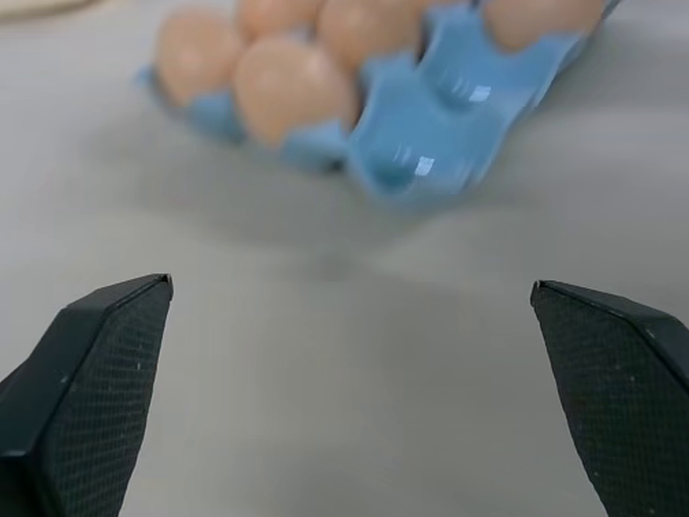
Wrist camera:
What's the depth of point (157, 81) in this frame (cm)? 20.6 centimetres.
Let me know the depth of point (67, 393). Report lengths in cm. 6.0 centimetres.
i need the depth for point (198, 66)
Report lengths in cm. 18.5 centimetres.
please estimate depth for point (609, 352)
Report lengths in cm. 8.0 centimetres.
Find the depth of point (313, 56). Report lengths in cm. 17.5 centimetres.
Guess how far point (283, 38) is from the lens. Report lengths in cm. 17.7 centimetres.
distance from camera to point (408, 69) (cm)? 18.8 centimetres.
